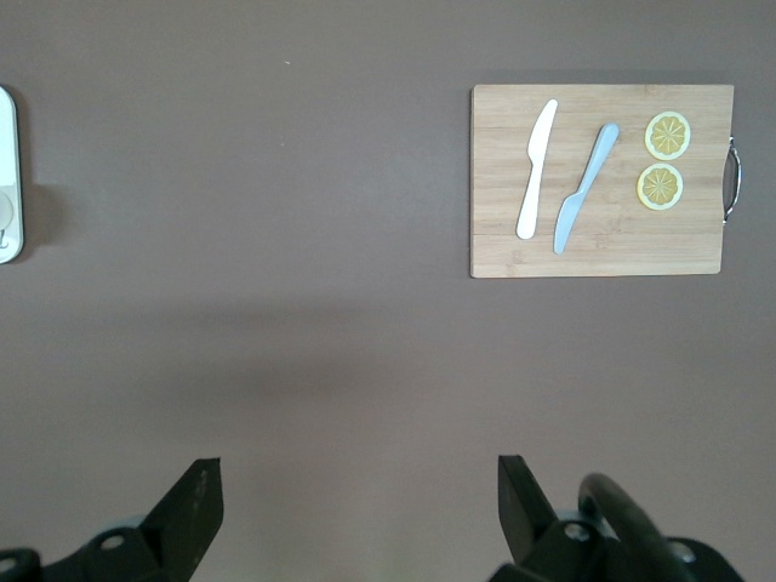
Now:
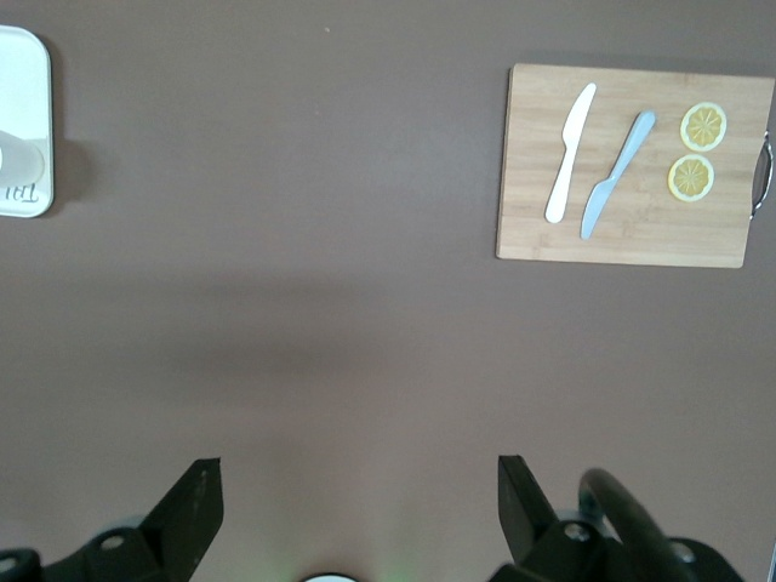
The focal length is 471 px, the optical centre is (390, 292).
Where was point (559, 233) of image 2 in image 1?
[532, 249]
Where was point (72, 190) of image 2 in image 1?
[42, 235]
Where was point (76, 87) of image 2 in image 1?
[43, 133]
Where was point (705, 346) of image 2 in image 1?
[689, 354]
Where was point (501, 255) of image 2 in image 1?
[475, 274]
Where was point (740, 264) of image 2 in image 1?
[717, 270]
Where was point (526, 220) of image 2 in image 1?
[498, 237]
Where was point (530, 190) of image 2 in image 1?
[500, 208]
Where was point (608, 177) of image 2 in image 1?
[576, 191]
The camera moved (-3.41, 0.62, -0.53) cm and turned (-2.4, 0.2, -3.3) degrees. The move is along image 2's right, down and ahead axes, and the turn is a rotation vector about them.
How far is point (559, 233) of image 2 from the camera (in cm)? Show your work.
In image 1: (532, 249)
Lens distortion: small
With the camera's turn undone = (532, 249) rotated by (2.4, -0.2, 3.3) degrees = (534, 237)
Disparity in x = 534 - 559 = -25 px
Pixels from centre = 534 - 390 = 144 px
Depth = (focal length * move right - pixels from centre * move ahead) / disparity = (471 * (-3.41) - 144 * (-0.53)) / (-25) = (-1606.11 - (-76.32)) / (-25) = -1529.79 / (-25) = 61.2 cm
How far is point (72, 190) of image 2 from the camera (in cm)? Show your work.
In image 1: (42, 235)
Lens distortion: small
With the camera's turn undone = (42, 235) rotated by (2.4, -0.2, 3.3) degrees = (42, 194)
Disparity in x = 42 - 72 = -30 px
Pixels from centre = 42 - 390 = -348 px
Depth = (focal length * move right - pixels from centre * move ahead) / disparity = (471 * (-3.41) - (-348) * (-0.53)) / (-30) = (-1606.11 - 184.44) / (-30) = -1790.55 / (-30) = 59.7 cm
